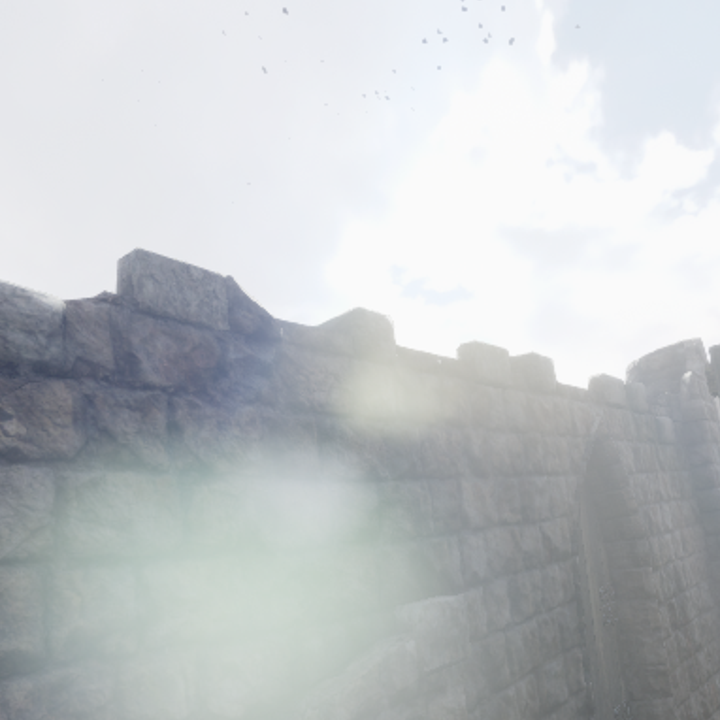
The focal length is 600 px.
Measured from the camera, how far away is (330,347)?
398 centimetres

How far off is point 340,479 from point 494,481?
6.20 feet

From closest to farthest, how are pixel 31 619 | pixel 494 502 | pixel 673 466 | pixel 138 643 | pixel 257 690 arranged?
1. pixel 31 619
2. pixel 138 643
3. pixel 257 690
4. pixel 494 502
5. pixel 673 466

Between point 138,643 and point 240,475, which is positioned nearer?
point 138,643

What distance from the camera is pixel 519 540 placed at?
516 cm

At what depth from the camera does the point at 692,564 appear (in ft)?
28.1

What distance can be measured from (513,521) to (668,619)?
12.9ft

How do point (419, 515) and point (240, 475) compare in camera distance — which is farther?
point (419, 515)

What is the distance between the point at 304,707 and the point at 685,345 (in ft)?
33.8

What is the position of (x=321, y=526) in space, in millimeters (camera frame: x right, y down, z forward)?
(-231, 1006, 3495)

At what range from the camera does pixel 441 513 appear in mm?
4369

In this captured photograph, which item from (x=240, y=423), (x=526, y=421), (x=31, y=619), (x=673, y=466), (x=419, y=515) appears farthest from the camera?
(x=673, y=466)

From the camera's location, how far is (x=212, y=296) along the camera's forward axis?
341cm

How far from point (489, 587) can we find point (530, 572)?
73cm

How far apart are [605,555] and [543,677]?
272 centimetres

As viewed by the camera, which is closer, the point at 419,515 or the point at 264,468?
the point at 264,468

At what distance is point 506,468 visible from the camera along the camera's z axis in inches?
207

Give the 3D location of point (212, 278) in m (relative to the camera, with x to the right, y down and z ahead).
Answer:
(-0.83, -0.44, 3.45)

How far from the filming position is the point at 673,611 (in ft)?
25.0

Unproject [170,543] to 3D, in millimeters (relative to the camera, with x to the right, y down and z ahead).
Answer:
(-909, 888, 2784)

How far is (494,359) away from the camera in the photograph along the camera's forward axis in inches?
211

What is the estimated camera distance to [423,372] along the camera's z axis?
15.2ft

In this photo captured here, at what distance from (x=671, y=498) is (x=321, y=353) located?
6.98 metres
